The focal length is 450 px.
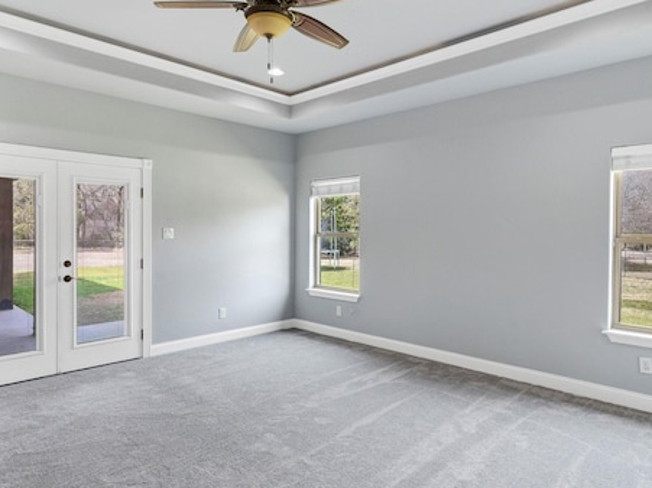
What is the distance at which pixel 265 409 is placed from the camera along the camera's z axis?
350 centimetres

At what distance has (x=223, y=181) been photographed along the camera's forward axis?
18.0 feet

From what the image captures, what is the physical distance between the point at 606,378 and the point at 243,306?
3942 millimetres

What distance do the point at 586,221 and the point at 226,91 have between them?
12.1 ft

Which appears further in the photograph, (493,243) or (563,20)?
(493,243)

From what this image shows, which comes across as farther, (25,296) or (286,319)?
(286,319)

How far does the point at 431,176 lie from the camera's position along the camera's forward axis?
4.77 m

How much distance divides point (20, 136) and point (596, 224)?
4992 millimetres

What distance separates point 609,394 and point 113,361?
455 cm

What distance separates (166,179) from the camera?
5.02 m

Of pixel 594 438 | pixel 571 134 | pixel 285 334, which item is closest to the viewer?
pixel 594 438

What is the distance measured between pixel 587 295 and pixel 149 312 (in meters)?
4.24

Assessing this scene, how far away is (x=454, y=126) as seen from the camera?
456 centimetres

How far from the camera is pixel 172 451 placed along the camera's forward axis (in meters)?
2.88

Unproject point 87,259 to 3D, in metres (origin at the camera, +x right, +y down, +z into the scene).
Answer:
(-2.34, 0.15, 4.49)

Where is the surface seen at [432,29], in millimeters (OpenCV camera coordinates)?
(852, -1707, 3557)

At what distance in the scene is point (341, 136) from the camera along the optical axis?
5.66 m

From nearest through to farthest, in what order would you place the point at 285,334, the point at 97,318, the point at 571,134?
the point at 571,134, the point at 97,318, the point at 285,334

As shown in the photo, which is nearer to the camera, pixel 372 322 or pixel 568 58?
pixel 568 58

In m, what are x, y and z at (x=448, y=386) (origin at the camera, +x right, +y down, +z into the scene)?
(1.09, 1.25, 4.00)

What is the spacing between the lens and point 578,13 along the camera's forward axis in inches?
124

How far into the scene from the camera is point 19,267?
409cm

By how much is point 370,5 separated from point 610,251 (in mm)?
2693
